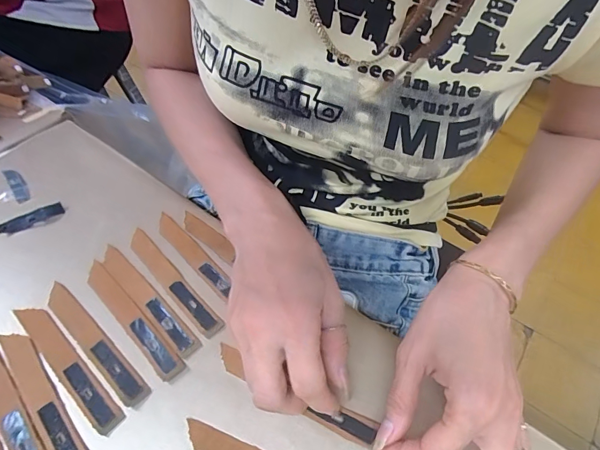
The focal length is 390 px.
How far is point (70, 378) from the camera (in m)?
0.277
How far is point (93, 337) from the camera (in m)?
0.284
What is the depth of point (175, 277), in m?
0.319
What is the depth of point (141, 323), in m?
0.297
